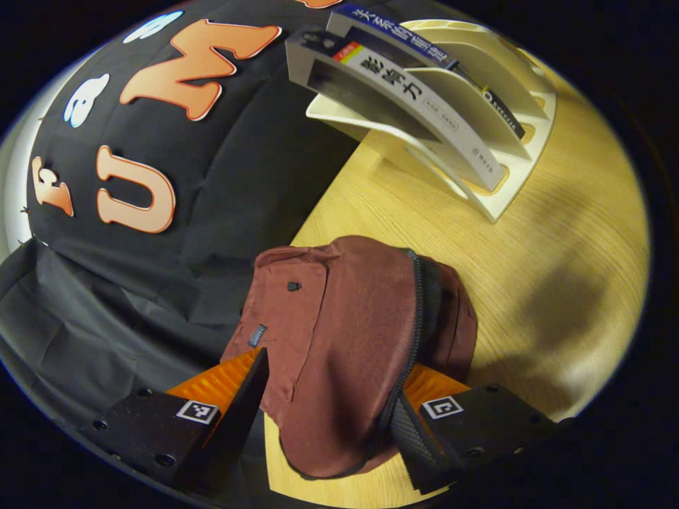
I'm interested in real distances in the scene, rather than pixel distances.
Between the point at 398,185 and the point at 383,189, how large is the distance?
3.7 centimetres

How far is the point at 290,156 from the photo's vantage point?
51.9 cm

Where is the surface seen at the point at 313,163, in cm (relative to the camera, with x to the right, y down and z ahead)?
(-6.2, -27.5, 55.5)

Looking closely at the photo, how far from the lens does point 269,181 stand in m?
0.546

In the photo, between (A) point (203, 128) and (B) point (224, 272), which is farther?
(B) point (224, 272)

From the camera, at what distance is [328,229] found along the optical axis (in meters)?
0.497

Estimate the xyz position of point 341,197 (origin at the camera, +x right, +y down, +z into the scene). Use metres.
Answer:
(0.006, -0.150, 0.512)

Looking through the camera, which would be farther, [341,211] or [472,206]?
[341,211]

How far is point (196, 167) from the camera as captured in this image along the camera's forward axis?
0.449 metres

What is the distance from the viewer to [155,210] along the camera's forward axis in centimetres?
49.7

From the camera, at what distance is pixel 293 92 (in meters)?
0.402

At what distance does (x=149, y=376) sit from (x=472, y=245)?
957 millimetres

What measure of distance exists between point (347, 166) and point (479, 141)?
442 millimetres

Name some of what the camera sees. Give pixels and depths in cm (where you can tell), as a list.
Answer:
- wooden table (551, 233)
- black cloth wall (225, 183): 50.7 cm
- white bookshelf (498, 195)

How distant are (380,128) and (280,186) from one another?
0.480m

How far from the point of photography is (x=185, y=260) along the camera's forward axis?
0.660 meters

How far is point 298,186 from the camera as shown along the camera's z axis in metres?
0.587

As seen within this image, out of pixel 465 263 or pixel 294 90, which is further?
pixel 294 90
